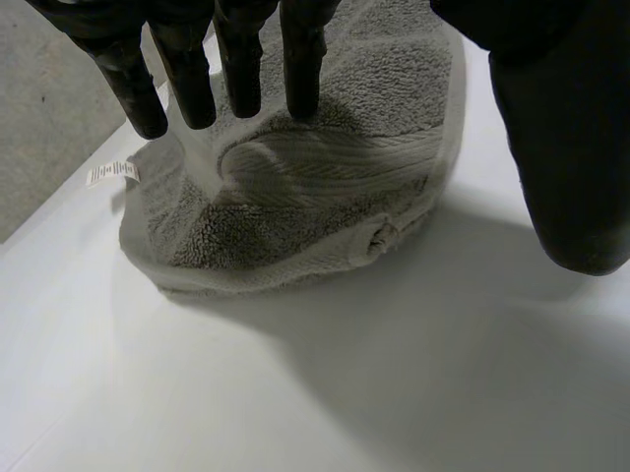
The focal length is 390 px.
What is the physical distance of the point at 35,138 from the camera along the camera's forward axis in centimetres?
59.1

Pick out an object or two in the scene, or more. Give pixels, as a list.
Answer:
- bunched towel (315, 188)

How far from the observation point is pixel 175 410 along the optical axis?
159 mm

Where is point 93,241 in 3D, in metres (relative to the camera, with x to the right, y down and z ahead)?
(-0.196, 0.002, 0.338)

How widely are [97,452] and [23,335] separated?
18.4 cm

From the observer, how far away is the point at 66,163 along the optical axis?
0.624 metres

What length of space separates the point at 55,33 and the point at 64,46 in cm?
1.8

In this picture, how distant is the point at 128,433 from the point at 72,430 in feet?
0.149

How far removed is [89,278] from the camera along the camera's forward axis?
28.9 centimetres

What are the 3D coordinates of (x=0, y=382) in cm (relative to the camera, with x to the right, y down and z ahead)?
(-22.0, 10.0, 26.7)

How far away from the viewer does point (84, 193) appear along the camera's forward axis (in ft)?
1.539

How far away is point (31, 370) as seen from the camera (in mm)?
251

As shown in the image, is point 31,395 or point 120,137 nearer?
point 31,395

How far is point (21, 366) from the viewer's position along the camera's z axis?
26.4 cm

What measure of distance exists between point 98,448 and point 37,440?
0.057 meters

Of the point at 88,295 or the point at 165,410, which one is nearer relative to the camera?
the point at 165,410

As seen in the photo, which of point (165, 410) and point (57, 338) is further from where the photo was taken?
point (57, 338)

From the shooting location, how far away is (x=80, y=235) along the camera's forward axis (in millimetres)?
370
